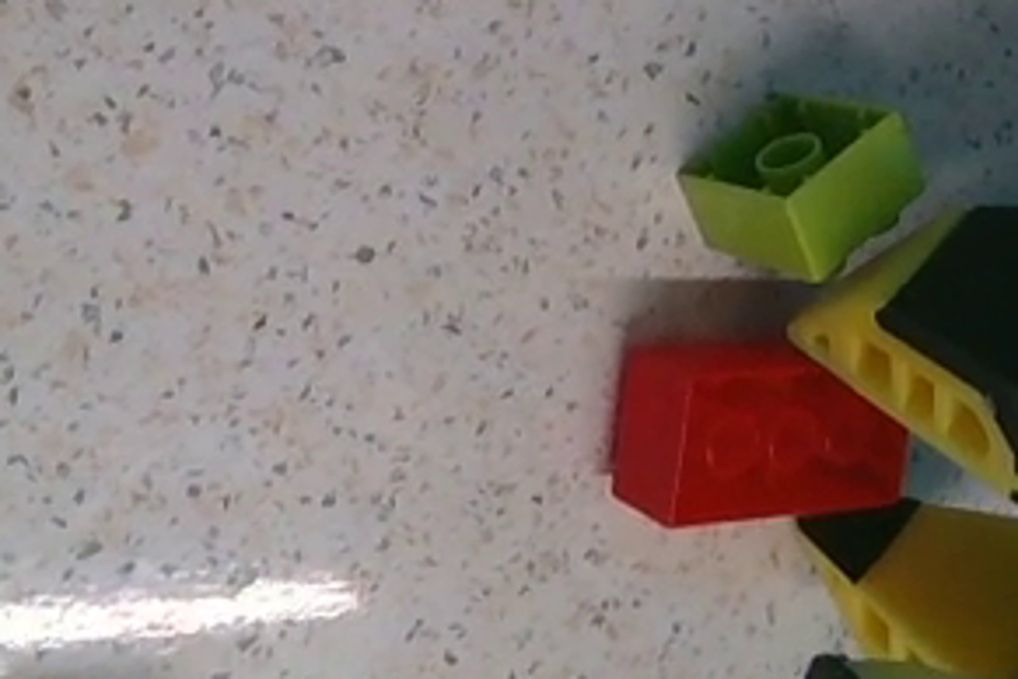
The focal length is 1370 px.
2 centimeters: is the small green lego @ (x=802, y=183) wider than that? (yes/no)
yes
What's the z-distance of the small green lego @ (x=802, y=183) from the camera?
10.0 inches
